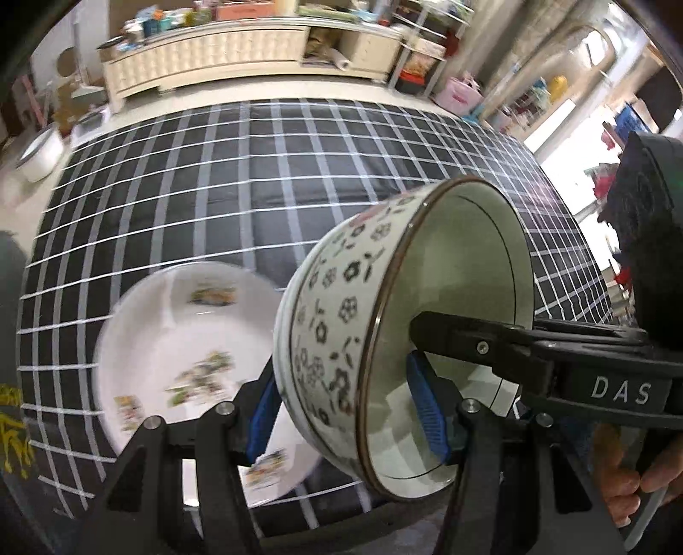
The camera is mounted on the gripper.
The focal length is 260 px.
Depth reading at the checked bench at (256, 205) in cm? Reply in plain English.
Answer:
Around 25.9 centimetres.
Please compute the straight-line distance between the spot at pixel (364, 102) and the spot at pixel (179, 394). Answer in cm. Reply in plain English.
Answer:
Approximately 52.2 centimetres.
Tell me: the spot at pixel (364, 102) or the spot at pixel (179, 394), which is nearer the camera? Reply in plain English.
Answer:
The spot at pixel (179, 394) is closer to the camera.
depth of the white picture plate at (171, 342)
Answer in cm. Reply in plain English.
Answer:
16.5 centimetres from the camera.
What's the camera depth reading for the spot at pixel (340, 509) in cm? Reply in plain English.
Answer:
16.3 centimetres from the camera.
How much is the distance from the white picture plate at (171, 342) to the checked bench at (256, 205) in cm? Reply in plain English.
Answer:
It comes to 16.5 centimetres.
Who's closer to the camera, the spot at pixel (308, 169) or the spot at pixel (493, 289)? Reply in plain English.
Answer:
That would be the spot at pixel (493, 289).
